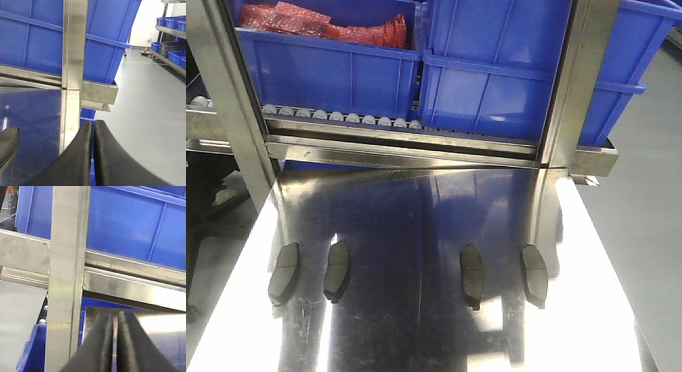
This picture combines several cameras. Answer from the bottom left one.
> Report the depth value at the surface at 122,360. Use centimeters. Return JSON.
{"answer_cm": 9.5}
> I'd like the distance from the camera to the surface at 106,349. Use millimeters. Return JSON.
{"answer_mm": 93}
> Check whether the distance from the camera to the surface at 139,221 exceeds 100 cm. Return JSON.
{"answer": false}
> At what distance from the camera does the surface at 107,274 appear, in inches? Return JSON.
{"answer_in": 23.0}
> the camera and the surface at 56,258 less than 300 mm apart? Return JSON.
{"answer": false}
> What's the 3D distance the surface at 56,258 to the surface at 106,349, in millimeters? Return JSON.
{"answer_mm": 468}
